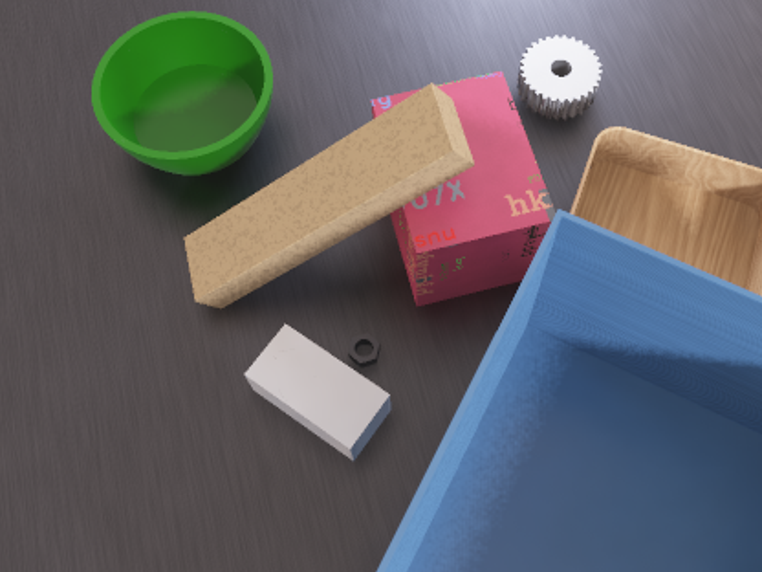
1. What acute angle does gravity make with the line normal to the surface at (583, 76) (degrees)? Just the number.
0
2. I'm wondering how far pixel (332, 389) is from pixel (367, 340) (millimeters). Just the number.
44
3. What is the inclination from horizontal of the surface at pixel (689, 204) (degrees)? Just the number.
0
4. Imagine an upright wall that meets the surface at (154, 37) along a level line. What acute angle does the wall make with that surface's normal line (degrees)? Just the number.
78
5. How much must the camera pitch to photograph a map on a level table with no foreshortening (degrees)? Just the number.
24
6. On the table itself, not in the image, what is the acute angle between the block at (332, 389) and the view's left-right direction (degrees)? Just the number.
36
